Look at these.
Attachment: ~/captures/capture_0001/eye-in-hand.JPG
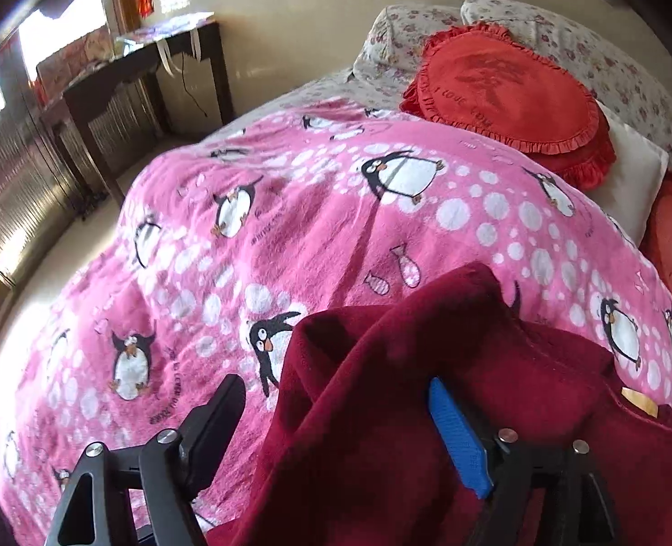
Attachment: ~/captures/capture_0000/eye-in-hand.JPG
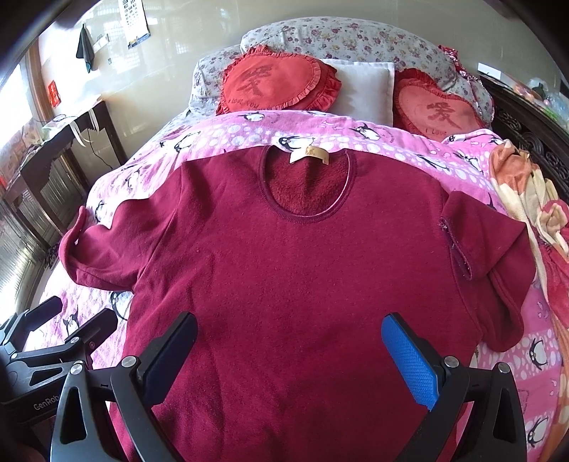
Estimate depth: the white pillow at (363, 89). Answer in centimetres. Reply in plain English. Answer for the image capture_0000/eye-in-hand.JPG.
The range from the camera to the white pillow at (363, 89) is 51.4 centimetres.
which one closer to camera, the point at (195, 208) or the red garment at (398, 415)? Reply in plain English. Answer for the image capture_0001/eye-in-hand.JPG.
From the camera's viewpoint, the closer of the point at (195, 208) and the red garment at (398, 415) is the red garment at (398, 415).
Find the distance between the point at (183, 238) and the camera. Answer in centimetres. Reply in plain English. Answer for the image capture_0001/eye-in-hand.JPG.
The camera depth at the point at (183, 238) is 19.2 centimetres.
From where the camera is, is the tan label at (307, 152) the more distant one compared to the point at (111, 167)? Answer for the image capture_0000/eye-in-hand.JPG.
No
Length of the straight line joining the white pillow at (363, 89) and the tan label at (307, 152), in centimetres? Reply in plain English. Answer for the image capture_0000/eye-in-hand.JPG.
The distance of the white pillow at (363, 89) from the tan label at (307, 152) is about 53.2 centimetres.
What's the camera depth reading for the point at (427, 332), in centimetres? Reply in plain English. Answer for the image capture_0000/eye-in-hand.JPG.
The camera is separated from the point at (427, 332) by 15.5 centimetres.
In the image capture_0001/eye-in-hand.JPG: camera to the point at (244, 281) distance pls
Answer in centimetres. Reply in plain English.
The distance from the camera to the point at (244, 281) is 16.0 centimetres.
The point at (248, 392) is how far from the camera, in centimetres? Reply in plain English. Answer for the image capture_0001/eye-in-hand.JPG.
The point at (248, 392) sits 14.1 centimetres from the camera.
